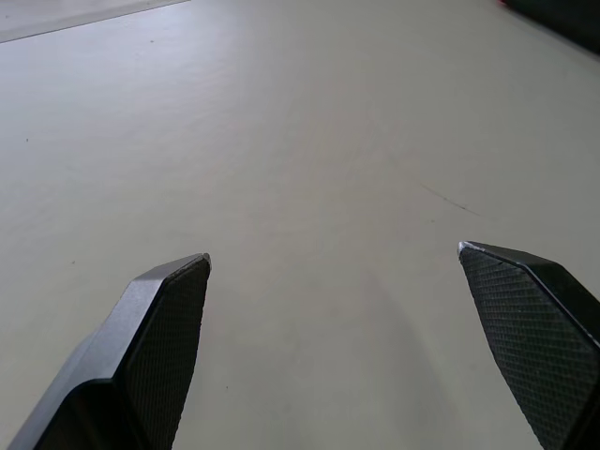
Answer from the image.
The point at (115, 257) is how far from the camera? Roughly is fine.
approx. 0.14 metres
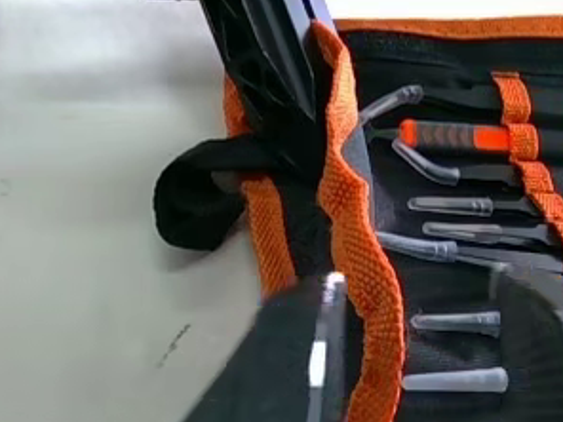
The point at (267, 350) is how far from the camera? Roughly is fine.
approx. 0.07 metres
